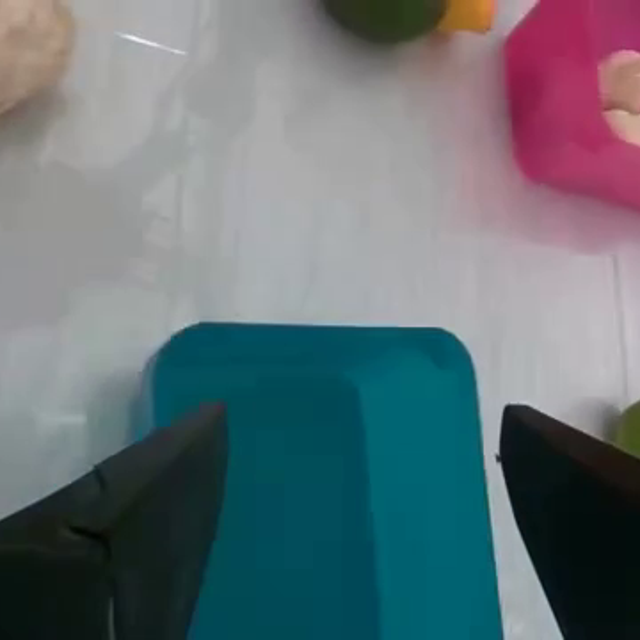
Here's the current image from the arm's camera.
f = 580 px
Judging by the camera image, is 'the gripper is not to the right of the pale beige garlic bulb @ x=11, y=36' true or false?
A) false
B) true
A) false
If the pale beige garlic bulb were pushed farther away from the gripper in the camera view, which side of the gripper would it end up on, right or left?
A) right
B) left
B) left
